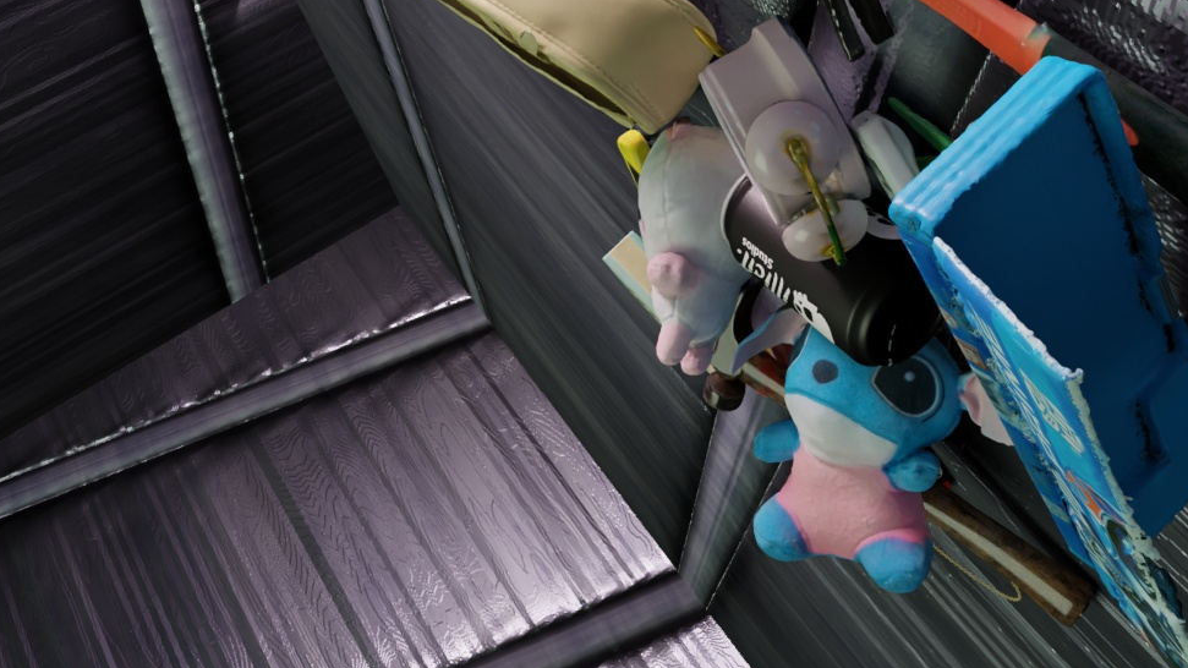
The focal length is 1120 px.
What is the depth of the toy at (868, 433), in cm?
74.9
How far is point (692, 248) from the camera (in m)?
0.754
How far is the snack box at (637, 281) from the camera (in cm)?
105.9
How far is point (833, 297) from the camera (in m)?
0.665
